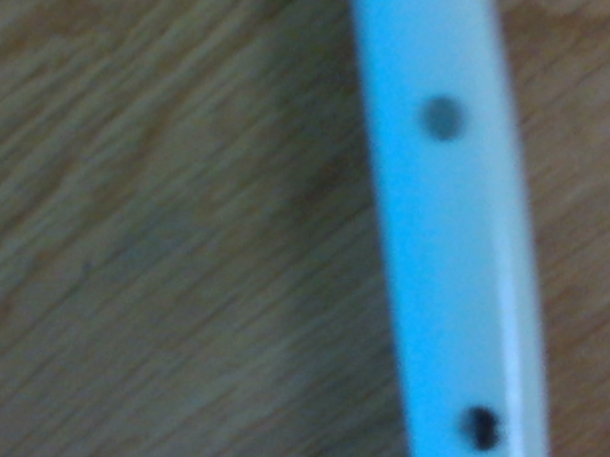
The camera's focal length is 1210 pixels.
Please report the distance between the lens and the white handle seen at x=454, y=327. roughly 13.7 centimeters
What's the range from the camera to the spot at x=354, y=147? roughly 15.5 centimeters
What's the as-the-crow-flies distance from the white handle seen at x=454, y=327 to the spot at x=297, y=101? roughly 3.7 centimeters
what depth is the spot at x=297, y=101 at roughly 15.5 centimeters
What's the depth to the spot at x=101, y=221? roughly 15.3 centimeters
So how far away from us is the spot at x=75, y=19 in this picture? roughly 15.4 centimeters
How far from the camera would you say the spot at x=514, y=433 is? roughly 13.6 centimeters
